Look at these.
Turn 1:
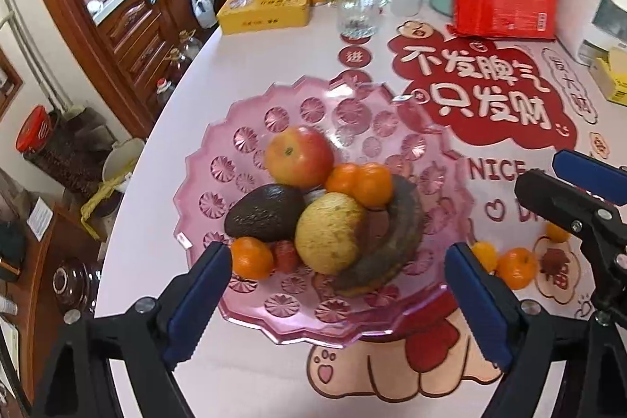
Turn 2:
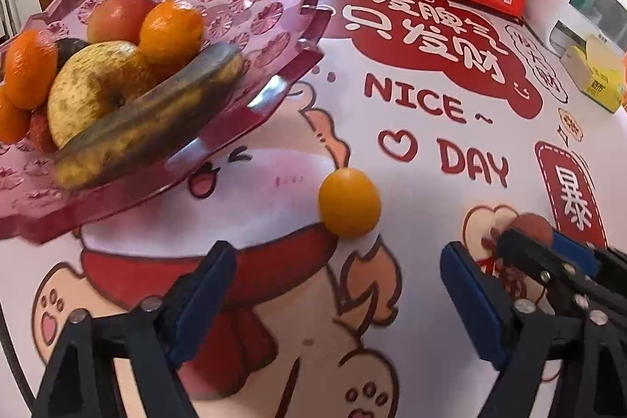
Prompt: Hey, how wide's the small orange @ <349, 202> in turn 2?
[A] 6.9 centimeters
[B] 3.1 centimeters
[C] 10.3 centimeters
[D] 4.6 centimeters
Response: B

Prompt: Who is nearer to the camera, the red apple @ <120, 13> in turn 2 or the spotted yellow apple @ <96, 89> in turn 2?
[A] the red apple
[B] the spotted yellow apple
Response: B

